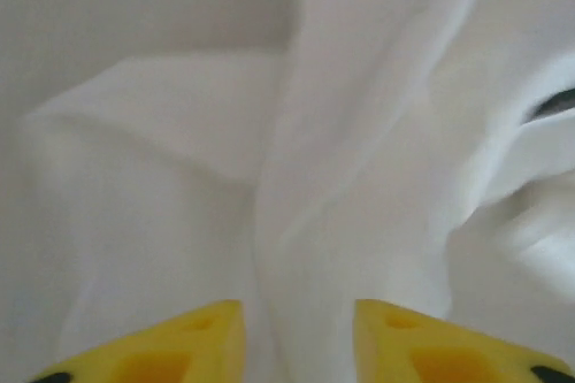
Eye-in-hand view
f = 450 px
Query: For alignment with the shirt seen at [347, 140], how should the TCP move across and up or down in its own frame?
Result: 28 mm right; 28 mm down
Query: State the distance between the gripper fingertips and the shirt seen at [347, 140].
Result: 158 mm
